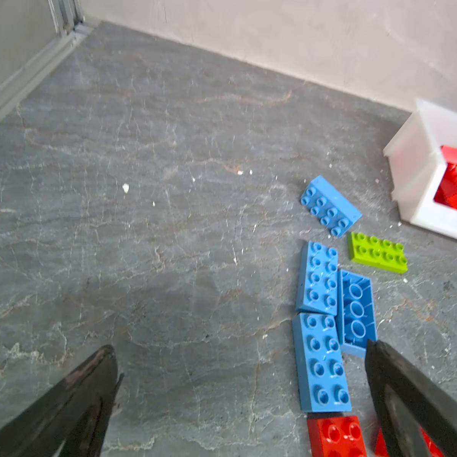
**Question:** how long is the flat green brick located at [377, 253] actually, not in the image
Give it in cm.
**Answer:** 6.7 centimetres

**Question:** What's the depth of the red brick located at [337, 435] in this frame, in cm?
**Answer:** 17.3 centimetres

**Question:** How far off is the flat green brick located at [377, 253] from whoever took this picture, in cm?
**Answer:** 28.0 centimetres

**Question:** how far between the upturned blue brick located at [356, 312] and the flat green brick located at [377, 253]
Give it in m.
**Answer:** 0.077 metres

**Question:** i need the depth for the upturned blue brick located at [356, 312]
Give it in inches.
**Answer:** 9.2 inches

